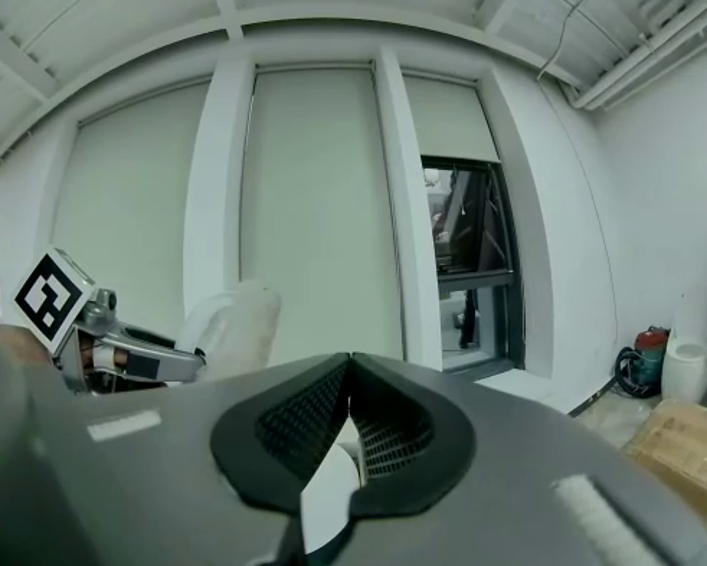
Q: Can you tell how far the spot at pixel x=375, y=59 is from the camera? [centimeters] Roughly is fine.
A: 98
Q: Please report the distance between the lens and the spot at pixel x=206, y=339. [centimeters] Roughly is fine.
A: 21
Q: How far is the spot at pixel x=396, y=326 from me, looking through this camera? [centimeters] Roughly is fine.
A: 109
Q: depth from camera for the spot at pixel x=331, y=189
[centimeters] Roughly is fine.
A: 105
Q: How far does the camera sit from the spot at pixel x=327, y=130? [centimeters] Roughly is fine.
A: 104
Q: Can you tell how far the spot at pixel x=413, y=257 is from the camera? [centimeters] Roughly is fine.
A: 91
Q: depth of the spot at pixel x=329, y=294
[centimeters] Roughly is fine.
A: 105
